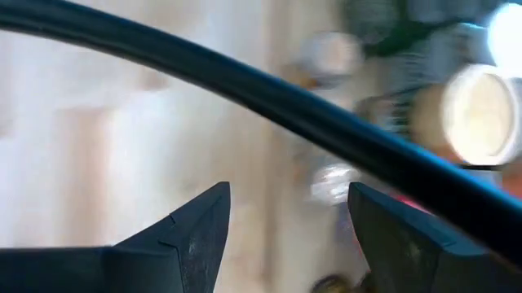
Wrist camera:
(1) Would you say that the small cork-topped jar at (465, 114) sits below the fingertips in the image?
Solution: no
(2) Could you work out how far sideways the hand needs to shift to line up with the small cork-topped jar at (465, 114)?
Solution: right 3.9 inches
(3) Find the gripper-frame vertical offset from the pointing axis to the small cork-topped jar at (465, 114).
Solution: up 0.9 inches
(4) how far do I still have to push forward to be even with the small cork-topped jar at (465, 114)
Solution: 1.8 inches
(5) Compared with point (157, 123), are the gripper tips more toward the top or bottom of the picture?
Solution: bottom
